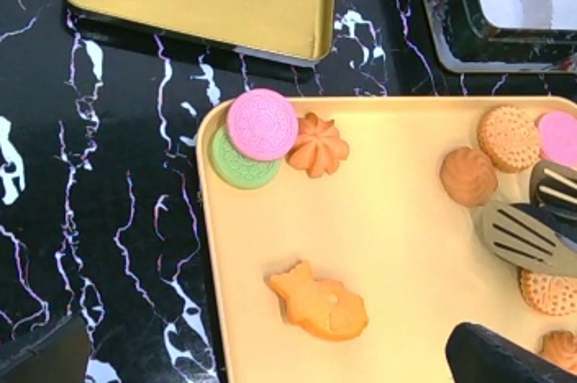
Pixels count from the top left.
> Which answer, right or left, is the mistaken side of the gripper where the orange cookie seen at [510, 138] sits in the camera view?
left
> If an object sitting exactly at the photo's centre swapped places with the orange cookie, which way would that object move, right or left?
right
